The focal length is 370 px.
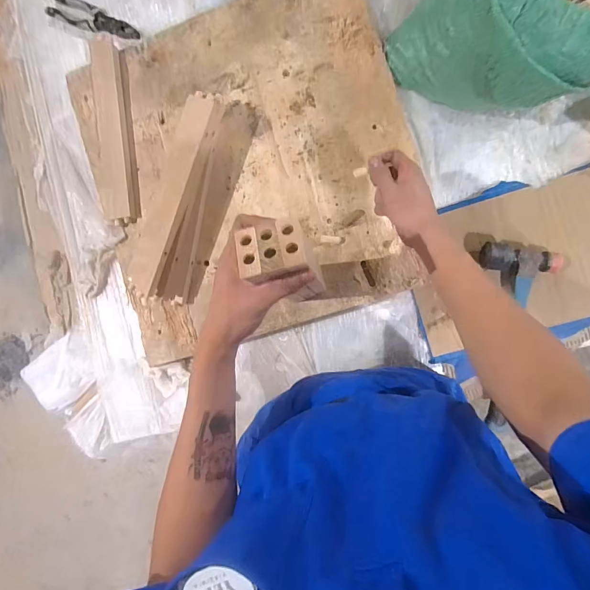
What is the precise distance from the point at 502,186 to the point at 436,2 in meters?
0.312

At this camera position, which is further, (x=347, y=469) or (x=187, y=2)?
(x=187, y=2)

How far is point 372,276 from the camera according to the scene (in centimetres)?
65.1

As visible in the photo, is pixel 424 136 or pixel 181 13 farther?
pixel 181 13

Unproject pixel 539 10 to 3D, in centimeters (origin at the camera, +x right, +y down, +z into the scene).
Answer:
(30.5, -35.4, 46.6)

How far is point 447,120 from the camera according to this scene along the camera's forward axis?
0.675 meters

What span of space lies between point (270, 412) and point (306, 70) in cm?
58.8

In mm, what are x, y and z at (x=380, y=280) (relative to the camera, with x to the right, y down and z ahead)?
(151, -25, 649)

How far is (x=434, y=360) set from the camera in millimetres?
671

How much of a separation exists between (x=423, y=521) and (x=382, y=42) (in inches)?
28.44

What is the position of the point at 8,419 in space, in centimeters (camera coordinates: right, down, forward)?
(-131.9, 57.6, 167.2)

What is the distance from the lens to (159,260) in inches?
24.35

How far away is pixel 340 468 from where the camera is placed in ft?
1.024

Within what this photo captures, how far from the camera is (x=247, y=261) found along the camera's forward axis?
337 mm

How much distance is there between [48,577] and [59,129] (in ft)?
6.486

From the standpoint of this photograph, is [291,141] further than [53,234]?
No

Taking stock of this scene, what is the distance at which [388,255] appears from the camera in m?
0.653

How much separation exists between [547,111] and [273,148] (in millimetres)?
490

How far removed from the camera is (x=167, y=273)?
65.4 centimetres

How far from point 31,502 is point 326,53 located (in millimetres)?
2253

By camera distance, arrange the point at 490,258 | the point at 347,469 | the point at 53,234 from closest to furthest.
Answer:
the point at 347,469 → the point at 490,258 → the point at 53,234

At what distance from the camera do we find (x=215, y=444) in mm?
379

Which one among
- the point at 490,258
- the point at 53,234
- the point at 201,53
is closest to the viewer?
the point at 490,258
